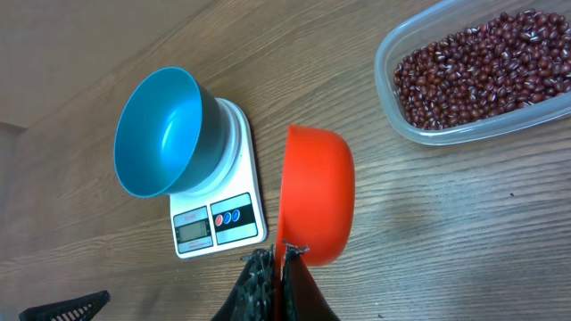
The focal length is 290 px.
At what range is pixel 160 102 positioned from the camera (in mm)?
412

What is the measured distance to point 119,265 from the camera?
0.492 m

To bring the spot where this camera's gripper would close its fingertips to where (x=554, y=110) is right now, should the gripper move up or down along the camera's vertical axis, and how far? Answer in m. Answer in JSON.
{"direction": "up", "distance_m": 0.068}

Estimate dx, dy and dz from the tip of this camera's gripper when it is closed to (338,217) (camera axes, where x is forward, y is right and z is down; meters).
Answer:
(0.010, 0.020, -0.014)

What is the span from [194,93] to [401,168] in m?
0.280

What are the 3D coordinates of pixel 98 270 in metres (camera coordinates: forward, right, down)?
(0.520, -0.334, 0.202)

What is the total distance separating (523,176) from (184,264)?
415mm

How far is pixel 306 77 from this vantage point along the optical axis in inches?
15.09

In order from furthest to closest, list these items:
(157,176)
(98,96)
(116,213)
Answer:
1. (98,96)
2. (116,213)
3. (157,176)

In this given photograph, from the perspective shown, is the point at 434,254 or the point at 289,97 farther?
the point at 289,97

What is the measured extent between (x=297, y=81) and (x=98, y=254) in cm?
47.8

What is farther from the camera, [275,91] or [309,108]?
[275,91]

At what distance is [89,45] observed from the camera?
58.4 centimetres

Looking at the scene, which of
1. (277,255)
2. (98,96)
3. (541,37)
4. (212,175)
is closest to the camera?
(277,255)

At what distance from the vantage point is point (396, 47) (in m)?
0.262

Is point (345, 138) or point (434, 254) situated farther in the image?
point (345, 138)

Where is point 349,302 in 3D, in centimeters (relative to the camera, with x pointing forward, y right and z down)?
(29.6, 6.8, 14.7)

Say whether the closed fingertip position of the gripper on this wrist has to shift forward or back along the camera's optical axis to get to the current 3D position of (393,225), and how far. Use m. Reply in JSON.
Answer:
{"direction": "forward", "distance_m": 0.196}

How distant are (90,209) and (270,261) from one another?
2.073ft

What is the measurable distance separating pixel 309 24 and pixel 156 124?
26.2 cm

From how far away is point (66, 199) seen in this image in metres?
0.637

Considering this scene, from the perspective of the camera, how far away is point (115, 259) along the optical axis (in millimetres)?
503

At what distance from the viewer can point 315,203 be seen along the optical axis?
103mm

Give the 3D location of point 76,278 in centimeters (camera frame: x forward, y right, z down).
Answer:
(54.9, -39.7, 22.9)

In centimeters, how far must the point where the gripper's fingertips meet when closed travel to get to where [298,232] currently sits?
1.3

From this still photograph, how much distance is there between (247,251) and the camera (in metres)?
0.370

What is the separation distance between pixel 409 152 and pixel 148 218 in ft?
1.356
